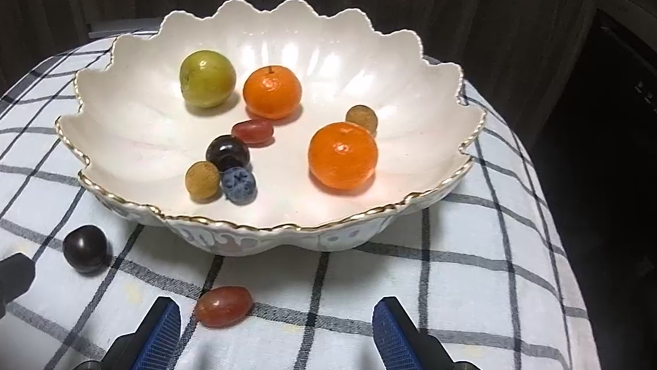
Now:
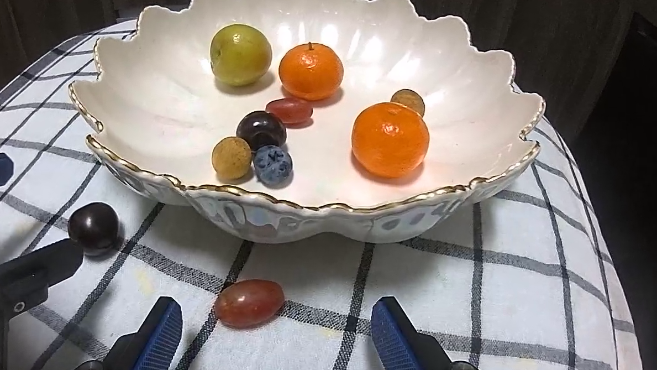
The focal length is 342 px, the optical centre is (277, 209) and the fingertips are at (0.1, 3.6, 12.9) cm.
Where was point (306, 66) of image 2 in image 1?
[267, 89]
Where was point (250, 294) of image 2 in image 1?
[223, 299]
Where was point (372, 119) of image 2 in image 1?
[324, 140]
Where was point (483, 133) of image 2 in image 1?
[430, 144]
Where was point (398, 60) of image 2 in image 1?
[354, 75]
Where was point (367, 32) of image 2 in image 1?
[325, 49]
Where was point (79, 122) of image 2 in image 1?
[62, 148]
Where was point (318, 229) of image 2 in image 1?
[276, 243]
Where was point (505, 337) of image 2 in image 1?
[450, 327]
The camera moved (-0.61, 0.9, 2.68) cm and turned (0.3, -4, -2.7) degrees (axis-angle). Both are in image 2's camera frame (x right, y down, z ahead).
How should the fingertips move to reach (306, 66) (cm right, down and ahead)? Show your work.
Same point in image 1: (267, 89)
Lens distortion: too large to triangulate
Depth ≈ 22.1 cm
Right of the camera ≈ 2.0 cm
Down from the camera ≈ -9.9 cm
Offset = (right, down, depth) - fingertips = (2.0, -9.9, 22.1) - (0.1, 3.6, 12.9) = (1.9, -13.5, 9.2) cm
Would the fingertips close on that exact spot? no
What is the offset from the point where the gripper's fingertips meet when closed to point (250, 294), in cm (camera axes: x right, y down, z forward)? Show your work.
Same point in image 1: (223, 299)
Lens distortion: small
With the camera's turn undone = (223, 299) rotated by (-0.3, 4, 2.7) degrees = (243, 298)
Parallax in x = 243 - 250 = -7 px, too small to triangulate
Depth ≈ 13.8 cm
Right of the camera = (x - centre x) * depth / focal length = (250 - 277) * 13.8 / 342 = -1.1 cm
Down from the camera = (y - centre y) * depth / focal length = (294 - 209) * 13.8 / 342 = 3.4 cm
Offset = (right, down, depth) - fingertips = (-1.1, 3.4, 13.8) - (0.1, 3.6, 12.9) = (-1.2, -0.2, 0.9) cm
Would the fingertips close on that exact spot? maybe
